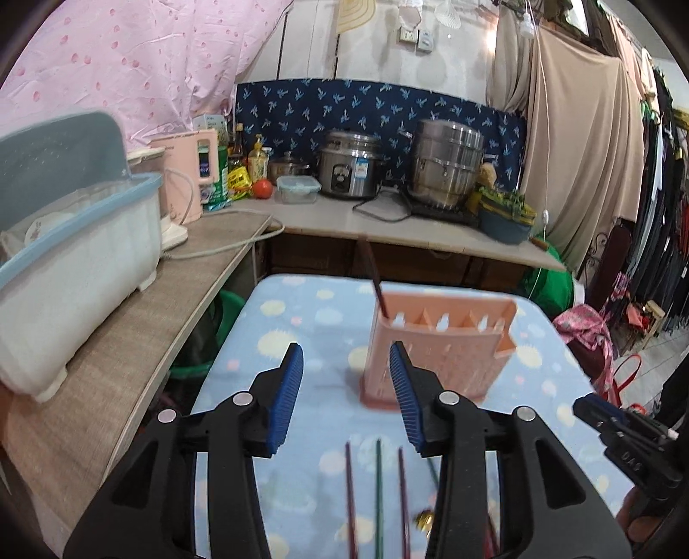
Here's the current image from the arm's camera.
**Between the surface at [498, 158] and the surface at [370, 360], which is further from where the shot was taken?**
the surface at [498, 158]

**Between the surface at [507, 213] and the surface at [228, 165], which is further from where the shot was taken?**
the surface at [228, 165]

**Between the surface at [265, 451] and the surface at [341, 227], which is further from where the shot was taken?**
the surface at [341, 227]

